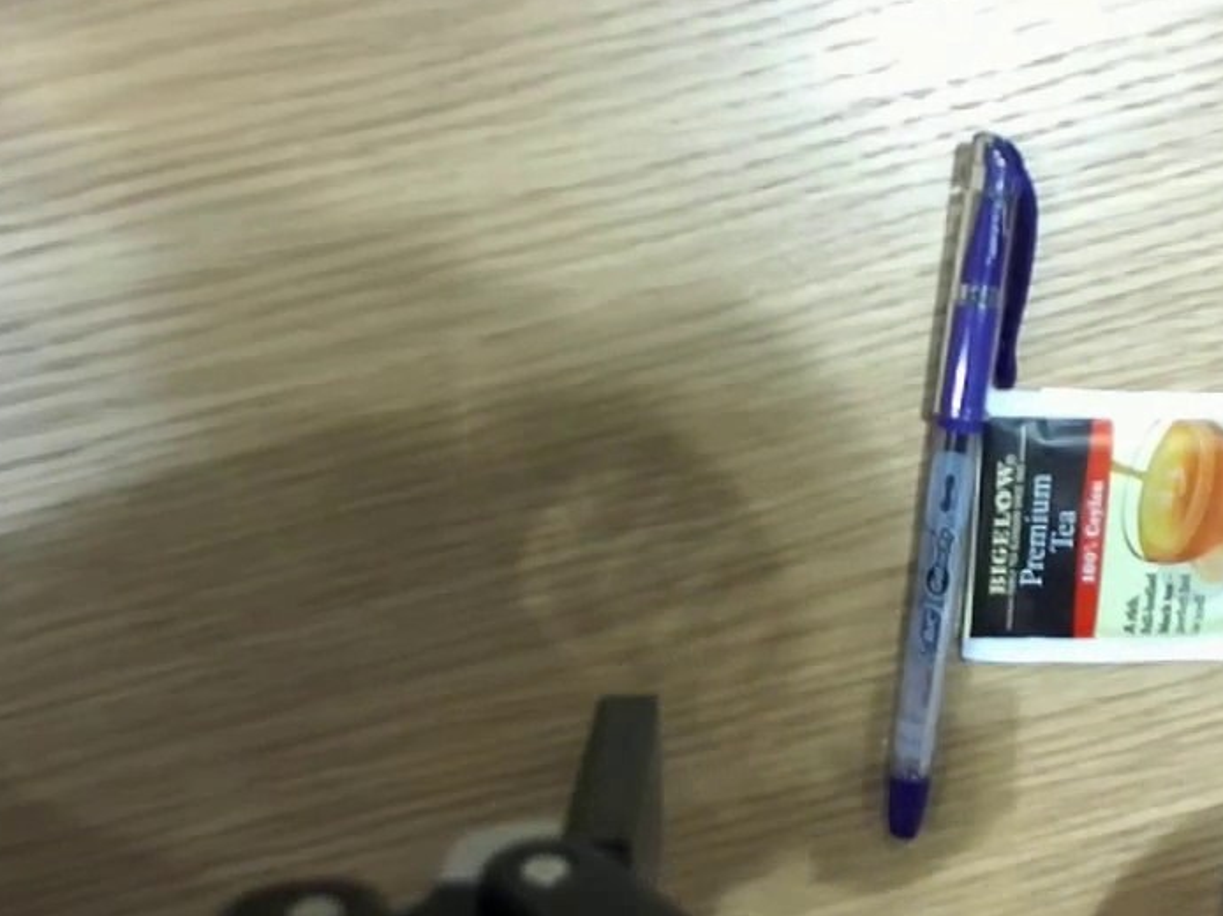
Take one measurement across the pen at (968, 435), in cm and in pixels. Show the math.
True span ≈ 13.8 cm
Edge pixels: (925, 815), (1002, 140)
Span in pixels = √((1002 - 925)² + (815 - 140)²) = 679 px
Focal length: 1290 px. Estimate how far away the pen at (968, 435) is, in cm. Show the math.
Distance = focal length · true span / span in pixels = 1290 · 13.8 / 679 = 26.2 cm
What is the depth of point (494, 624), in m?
0.261
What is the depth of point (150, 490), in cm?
24.7
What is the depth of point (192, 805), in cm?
26.5
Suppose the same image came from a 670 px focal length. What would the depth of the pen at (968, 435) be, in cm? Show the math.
Distance = focal length · true span / span in pixels = 670 · 13.8 / 679 = 13.6 cm
